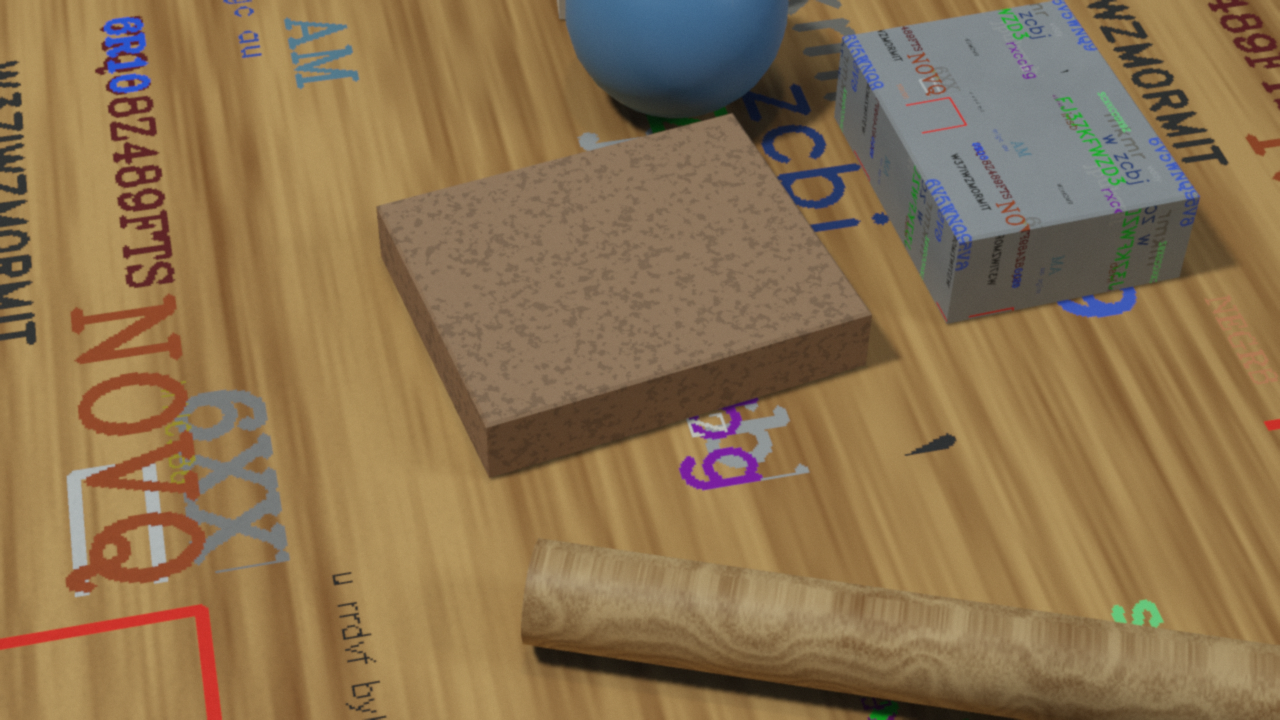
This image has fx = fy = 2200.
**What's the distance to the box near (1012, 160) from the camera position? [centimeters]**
58.7 cm

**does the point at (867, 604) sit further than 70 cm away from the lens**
no

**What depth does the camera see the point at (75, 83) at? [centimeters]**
65.3 cm

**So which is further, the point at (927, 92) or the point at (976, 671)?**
the point at (927, 92)

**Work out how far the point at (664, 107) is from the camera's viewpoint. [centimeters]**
62.1 cm

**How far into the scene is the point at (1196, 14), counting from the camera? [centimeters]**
68.4 cm

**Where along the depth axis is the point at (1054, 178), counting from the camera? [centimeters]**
58.2 cm

